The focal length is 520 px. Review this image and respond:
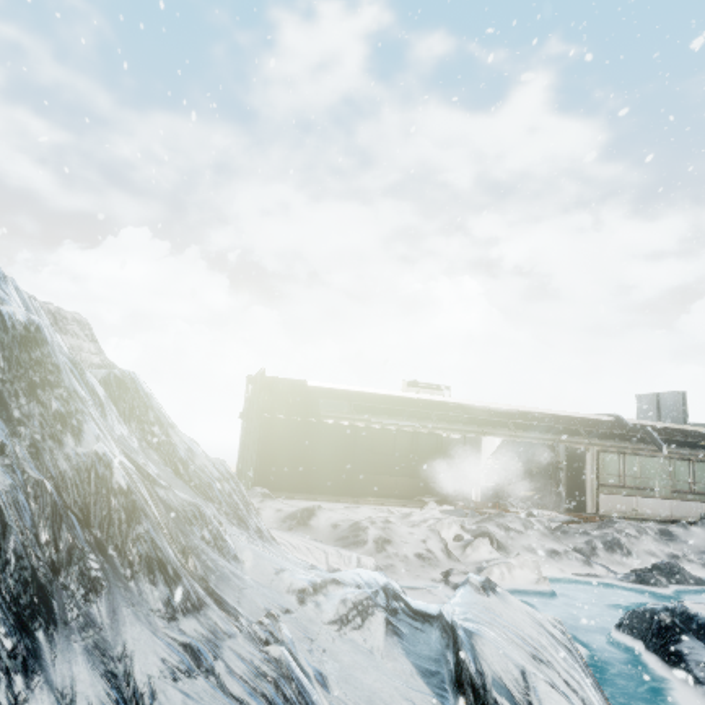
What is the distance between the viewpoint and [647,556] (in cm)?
1747

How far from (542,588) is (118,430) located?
35.6 feet

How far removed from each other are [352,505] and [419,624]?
500 inches

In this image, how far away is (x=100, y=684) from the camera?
3.57 m

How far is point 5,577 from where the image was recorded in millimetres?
3836

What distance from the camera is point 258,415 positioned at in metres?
20.7

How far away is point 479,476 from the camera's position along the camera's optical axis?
823 inches

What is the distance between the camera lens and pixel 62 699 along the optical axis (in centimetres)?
341

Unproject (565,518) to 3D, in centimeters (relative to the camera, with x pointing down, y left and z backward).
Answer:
(621, -783, -1999)

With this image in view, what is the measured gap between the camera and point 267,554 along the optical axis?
6.88m

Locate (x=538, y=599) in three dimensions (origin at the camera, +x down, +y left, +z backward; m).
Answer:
(5.89, -4.34, -12.71)

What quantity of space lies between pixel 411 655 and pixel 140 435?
17.1 feet

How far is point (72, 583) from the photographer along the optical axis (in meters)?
4.06

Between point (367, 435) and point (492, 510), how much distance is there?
532 centimetres

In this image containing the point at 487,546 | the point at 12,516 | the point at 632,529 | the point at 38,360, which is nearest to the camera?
the point at 12,516

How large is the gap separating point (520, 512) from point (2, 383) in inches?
768

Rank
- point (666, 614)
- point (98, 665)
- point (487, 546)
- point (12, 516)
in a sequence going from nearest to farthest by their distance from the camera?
point (98, 665), point (12, 516), point (666, 614), point (487, 546)

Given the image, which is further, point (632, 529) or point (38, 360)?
point (632, 529)

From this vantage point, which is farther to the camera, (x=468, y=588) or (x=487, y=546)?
(x=487, y=546)

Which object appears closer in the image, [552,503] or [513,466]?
[552,503]

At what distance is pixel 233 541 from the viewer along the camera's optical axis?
6659 mm

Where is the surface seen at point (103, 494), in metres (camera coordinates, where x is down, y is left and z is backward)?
(1.33, 2.34, -4.71)

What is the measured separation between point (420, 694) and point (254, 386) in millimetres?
19028
